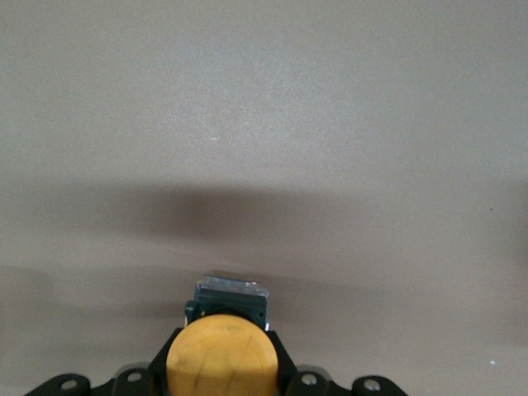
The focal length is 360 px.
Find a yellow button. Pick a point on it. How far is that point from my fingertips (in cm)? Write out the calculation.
Where the fingertips would meet: pixel (228, 350), depth: about 16.4 cm
Yellow button: pixel (222, 362), depth: about 11.8 cm
Ahead = object depth - fingertip depth = 11.8 - 16.4 = -4.6 cm
Right of the fingertips: about 0.1 cm
Down from the fingertips: about -1.3 cm
Distance = sqrt(ahead^2 + right^2 + down^2) = sqrt((-4.6)^2 + 0.1^2 + (-1.3)^2) = 4.8 cm
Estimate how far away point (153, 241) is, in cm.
21.3
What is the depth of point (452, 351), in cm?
23.6
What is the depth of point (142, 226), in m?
0.211
